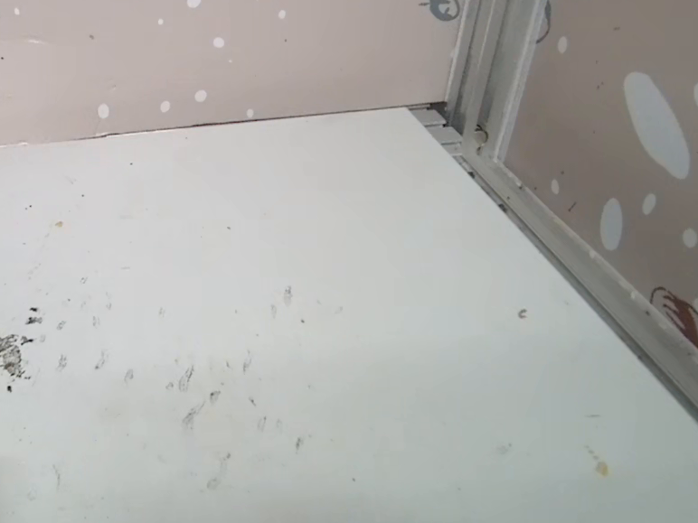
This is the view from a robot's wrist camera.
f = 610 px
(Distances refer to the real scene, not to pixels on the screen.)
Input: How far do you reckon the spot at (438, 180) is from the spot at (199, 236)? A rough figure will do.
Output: about 0.16 m
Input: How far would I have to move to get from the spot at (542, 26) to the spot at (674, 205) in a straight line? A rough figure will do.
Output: about 0.16 m
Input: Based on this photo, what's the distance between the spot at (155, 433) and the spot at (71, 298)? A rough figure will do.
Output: about 0.09 m
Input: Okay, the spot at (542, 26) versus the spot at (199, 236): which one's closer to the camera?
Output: the spot at (199, 236)
